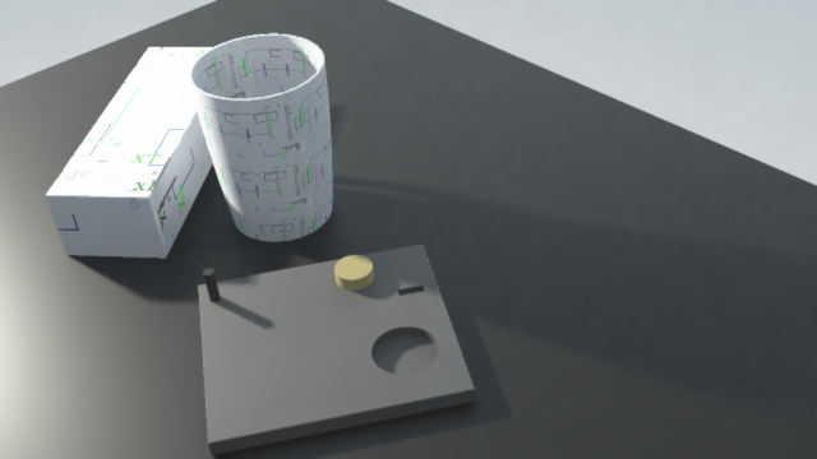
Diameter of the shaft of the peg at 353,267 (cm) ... 2.7
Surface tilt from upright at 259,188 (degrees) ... 5
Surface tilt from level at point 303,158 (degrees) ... 86
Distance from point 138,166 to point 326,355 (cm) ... 22.3
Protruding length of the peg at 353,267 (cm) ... 1.0
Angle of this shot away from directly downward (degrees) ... 52
